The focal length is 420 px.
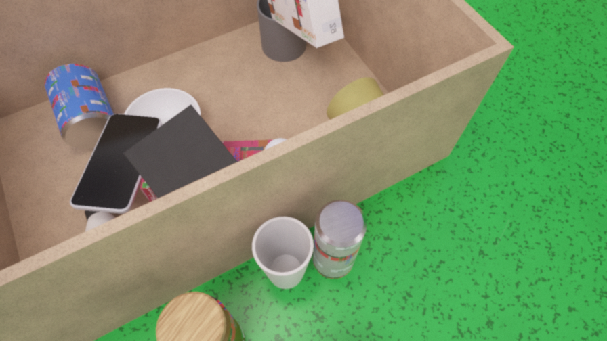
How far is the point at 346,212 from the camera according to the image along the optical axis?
1.429ft

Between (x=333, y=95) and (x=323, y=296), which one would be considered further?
(x=333, y=95)

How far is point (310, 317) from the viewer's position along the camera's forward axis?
514 millimetres

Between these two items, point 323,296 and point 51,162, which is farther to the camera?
point 51,162

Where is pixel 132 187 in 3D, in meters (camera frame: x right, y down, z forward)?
(-0.213, 0.021, 0.522)

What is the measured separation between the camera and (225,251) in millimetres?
483

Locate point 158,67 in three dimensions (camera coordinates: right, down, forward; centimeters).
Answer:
(-24.2, -17.3, 70.2)

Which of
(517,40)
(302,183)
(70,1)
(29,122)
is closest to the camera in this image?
(302,183)

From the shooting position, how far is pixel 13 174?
60.4 cm

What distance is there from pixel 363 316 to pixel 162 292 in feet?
0.794

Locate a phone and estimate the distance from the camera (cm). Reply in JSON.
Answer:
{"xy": [112, 168], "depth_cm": 53.7}

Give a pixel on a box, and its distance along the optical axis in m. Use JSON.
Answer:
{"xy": [179, 153], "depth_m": 0.451}

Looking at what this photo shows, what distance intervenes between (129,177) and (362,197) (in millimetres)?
305

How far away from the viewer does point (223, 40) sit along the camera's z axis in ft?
2.402

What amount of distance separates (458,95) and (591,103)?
362mm

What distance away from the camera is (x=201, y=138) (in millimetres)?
455

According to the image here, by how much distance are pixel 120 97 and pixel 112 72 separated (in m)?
0.051

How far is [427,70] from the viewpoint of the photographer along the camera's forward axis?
1.832 feet

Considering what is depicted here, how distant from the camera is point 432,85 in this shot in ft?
1.339

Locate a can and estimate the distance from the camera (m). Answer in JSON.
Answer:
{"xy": [78, 104], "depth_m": 0.573}
